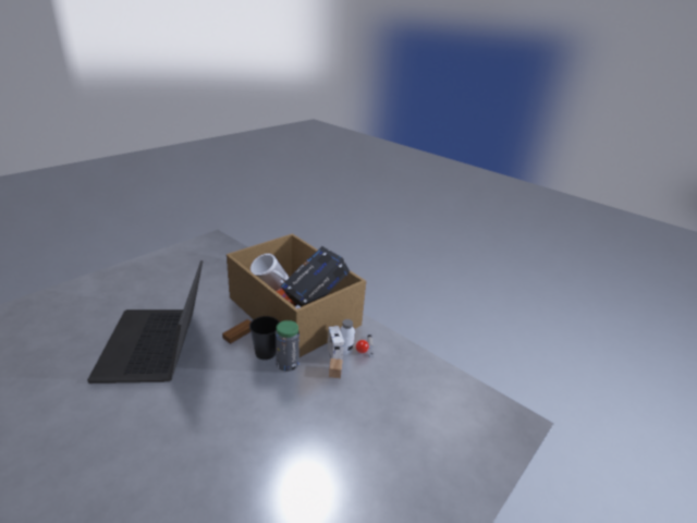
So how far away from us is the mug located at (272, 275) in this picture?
137 cm
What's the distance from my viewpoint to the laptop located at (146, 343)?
130 cm
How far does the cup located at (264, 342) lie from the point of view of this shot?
125 cm
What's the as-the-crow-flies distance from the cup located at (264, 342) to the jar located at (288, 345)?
8 cm
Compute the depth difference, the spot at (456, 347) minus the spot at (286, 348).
150 cm
